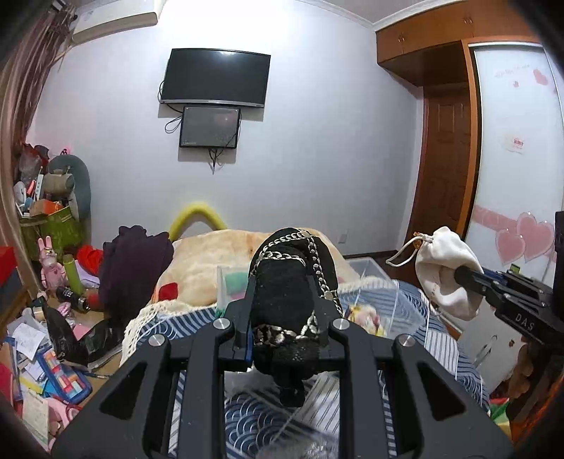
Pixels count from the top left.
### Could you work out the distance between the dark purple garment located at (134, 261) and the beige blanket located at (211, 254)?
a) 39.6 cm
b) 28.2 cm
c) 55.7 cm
b)

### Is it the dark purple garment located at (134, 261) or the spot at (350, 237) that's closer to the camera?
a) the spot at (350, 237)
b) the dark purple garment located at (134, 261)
b)

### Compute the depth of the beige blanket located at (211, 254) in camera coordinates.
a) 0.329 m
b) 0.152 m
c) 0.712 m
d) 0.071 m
c)

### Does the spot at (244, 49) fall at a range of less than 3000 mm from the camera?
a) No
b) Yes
b)

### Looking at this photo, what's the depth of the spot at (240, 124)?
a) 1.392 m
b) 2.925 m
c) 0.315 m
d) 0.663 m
a)

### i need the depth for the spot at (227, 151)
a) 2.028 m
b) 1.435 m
b)

